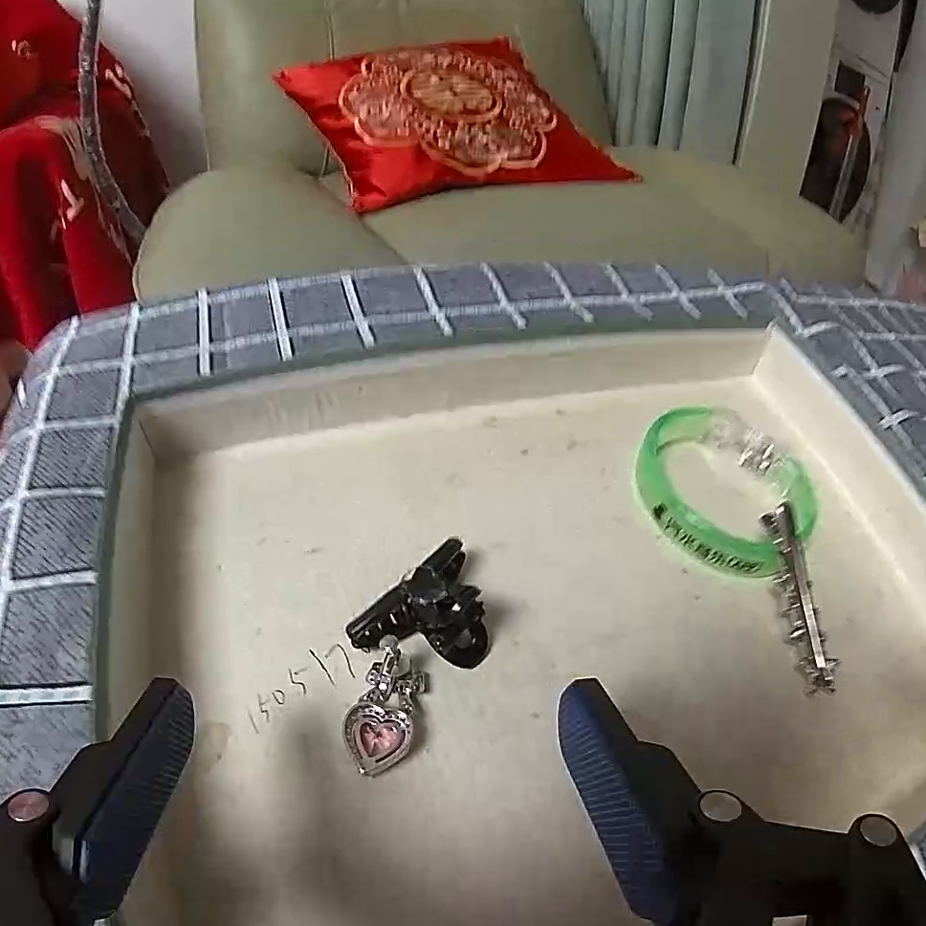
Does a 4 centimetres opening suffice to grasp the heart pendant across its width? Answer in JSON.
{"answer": true}
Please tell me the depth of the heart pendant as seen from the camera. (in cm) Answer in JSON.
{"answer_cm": 14.4}
